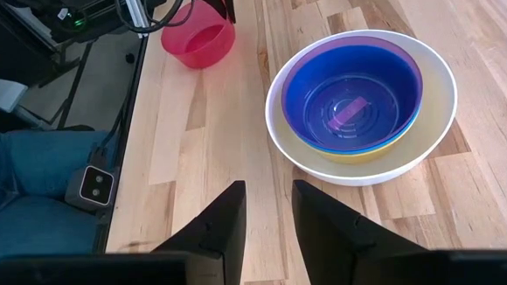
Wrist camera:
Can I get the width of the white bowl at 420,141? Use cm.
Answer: Roughly 15.3 cm.
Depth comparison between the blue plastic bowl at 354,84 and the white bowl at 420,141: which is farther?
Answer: Farther: the blue plastic bowl
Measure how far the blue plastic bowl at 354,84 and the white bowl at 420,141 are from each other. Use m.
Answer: It comes to 0.095 m.
